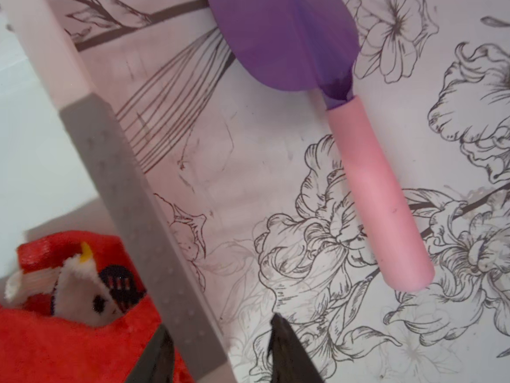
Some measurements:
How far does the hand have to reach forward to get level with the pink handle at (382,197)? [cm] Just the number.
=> 6.2
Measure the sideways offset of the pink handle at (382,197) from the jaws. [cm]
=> right: 7.8
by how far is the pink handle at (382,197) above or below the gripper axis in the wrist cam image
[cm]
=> up: 1.2
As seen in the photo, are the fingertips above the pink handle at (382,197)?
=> no
